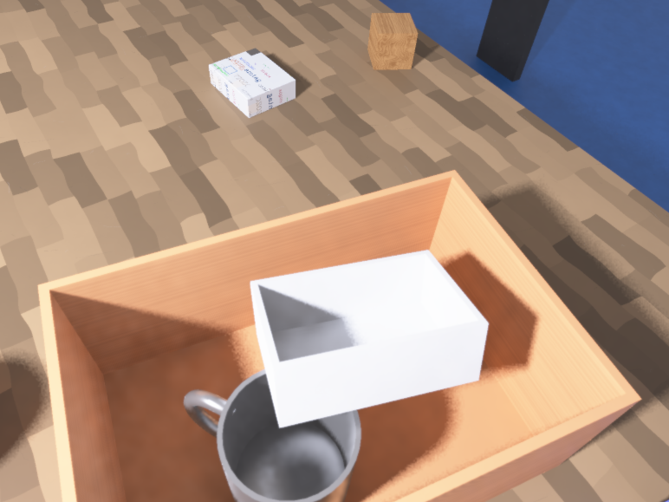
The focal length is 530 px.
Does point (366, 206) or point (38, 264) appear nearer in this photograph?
point (366, 206)

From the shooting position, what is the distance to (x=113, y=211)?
524 mm

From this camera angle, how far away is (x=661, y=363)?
1.484 ft

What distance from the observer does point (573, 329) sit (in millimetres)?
328

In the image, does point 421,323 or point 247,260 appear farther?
point 247,260

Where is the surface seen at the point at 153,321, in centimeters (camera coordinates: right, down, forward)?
(-13.2, 5.1, 38.9)

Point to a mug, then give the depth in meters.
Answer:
(278, 451), 0.381 meters

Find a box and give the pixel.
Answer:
(252, 81)

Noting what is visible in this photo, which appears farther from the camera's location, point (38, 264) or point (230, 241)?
point (38, 264)

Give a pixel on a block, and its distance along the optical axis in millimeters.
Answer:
(392, 41), 675 millimeters

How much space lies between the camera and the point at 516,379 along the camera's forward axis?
403 mm

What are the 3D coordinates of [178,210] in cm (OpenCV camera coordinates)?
(-15.5, -4.1, 52.9)

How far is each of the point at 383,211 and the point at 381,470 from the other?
0.619 feet

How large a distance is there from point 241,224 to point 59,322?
8.87 inches

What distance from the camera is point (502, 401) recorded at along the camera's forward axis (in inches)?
16.49

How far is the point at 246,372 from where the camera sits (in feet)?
1.384

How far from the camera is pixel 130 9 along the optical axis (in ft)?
2.518

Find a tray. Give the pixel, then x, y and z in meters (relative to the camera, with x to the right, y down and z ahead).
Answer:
(360,319), at (0.018, 0.046, 0.361)

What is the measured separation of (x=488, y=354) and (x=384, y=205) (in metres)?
0.150

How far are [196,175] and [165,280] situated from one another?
0.745 feet

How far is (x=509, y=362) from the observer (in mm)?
406
